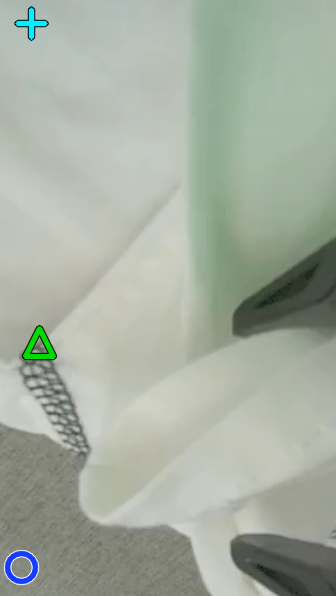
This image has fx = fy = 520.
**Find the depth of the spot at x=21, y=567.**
0.161 m.

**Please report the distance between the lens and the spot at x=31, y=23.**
0.109 m.

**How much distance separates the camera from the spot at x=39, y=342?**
0.123 m.

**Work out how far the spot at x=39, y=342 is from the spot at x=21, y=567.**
0.090 m.

